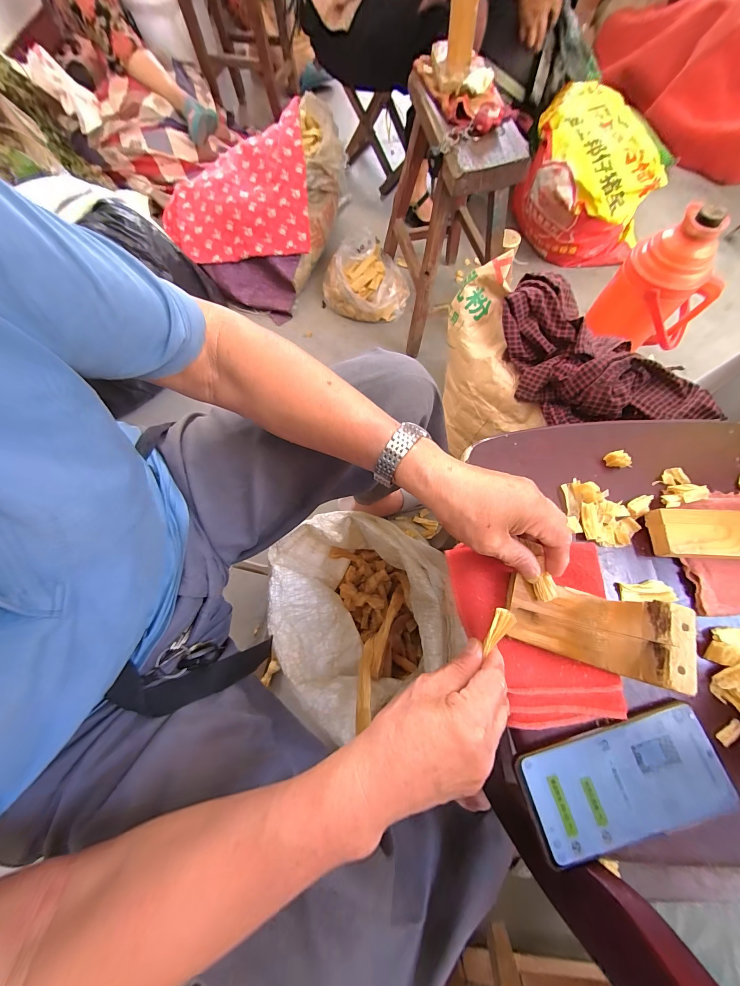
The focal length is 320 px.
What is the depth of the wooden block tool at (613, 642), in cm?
26.5
